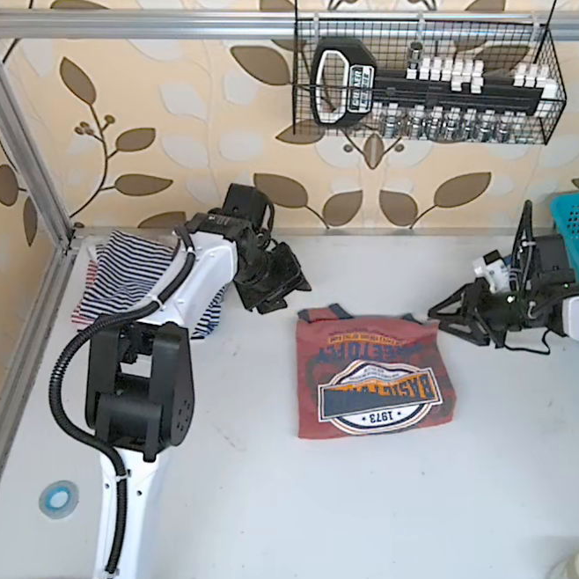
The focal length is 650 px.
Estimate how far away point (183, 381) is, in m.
0.64
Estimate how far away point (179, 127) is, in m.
1.09
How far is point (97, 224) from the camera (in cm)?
126.4
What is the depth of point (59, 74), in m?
1.02
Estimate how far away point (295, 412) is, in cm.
97.5
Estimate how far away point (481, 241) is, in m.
1.22
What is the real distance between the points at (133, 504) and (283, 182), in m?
0.69
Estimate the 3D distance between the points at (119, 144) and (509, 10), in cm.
66.4
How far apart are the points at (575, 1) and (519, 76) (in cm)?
19.4
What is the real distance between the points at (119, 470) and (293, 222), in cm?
72.6
